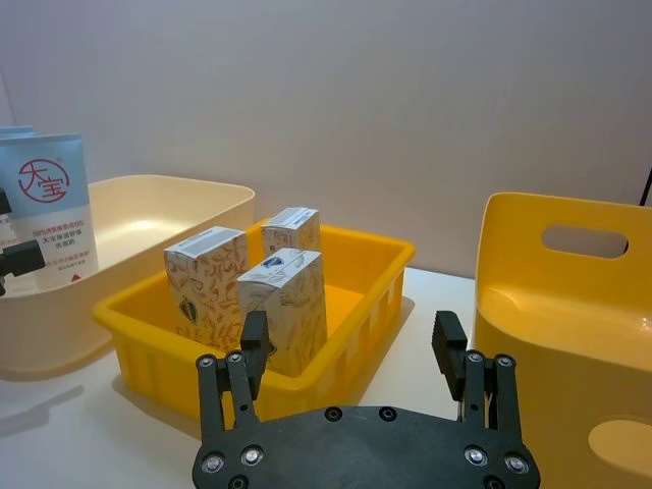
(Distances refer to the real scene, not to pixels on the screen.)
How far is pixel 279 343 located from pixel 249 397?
5.29 inches

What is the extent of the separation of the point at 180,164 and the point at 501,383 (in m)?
0.586

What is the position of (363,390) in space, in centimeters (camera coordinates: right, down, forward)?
(2.9, 11.9, 32.4)

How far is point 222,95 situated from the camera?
21.45 inches

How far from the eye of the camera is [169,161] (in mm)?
625

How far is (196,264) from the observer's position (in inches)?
11.61

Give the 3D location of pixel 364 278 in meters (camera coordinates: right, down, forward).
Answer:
(0.040, 0.038, 0.439)

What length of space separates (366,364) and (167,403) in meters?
0.162

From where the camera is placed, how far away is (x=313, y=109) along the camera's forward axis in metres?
0.502

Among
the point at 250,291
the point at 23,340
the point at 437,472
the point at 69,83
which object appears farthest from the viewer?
the point at 69,83

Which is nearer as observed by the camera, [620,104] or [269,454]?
[269,454]

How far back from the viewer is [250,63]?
1.680 feet

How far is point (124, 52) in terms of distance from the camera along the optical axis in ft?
1.911

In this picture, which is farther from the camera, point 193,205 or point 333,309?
point 193,205

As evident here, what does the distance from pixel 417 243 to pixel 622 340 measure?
0.234m

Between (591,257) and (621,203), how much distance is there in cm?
6.3

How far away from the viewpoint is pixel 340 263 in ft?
1.467

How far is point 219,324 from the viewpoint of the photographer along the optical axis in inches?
12.90

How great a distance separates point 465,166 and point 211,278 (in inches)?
12.19

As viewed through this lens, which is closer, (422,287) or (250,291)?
(250,291)

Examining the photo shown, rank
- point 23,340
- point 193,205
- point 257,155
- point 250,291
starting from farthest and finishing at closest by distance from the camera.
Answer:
point 193,205 > point 257,155 > point 23,340 > point 250,291

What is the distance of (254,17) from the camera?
0.488 m

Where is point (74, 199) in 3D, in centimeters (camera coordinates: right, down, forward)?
(-23.4, -4.2, 36.7)
